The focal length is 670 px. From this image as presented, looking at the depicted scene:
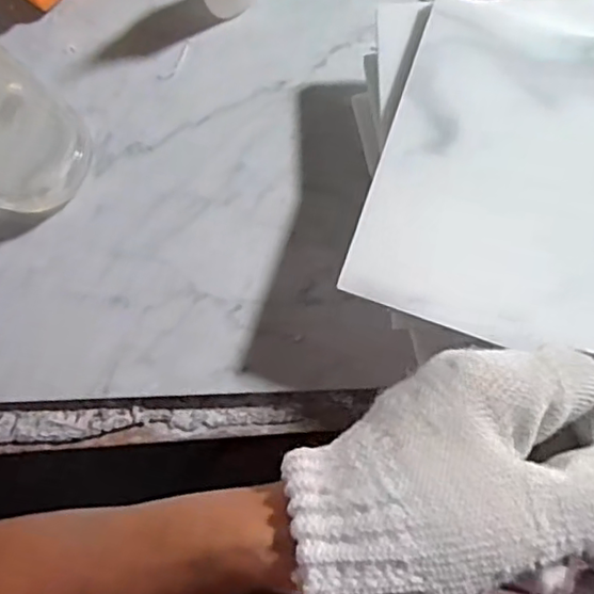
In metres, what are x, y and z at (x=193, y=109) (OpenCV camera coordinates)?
(-0.059, -0.107, 0.368)

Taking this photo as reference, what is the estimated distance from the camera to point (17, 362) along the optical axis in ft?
1.176

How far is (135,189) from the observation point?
14.37 inches

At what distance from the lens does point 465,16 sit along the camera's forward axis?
0.999 ft

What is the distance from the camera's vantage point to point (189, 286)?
35.8cm

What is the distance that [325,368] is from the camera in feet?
1.144

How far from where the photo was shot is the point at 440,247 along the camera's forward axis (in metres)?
0.300

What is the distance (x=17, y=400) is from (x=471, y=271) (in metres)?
0.241

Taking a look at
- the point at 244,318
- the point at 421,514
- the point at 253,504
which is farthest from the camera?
the point at 244,318

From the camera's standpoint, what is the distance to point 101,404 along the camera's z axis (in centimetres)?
36.2

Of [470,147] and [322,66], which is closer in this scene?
[470,147]

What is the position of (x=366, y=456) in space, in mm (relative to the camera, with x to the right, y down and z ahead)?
(23, 51, 224)

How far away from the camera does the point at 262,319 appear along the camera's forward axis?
1.160ft

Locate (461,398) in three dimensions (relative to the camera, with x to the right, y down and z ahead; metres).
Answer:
(0.053, 0.032, 0.220)

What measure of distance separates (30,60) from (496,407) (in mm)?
313

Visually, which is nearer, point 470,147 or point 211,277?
point 470,147

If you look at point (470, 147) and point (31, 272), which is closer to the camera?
point (470, 147)

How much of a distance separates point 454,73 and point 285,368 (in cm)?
16.9

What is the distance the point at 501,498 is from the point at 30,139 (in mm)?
267

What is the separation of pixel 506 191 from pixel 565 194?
2.6 centimetres

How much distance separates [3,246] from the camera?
1.196ft

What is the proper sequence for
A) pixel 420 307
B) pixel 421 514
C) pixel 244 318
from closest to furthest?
pixel 421 514, pixel 420 307, pixel 244 318
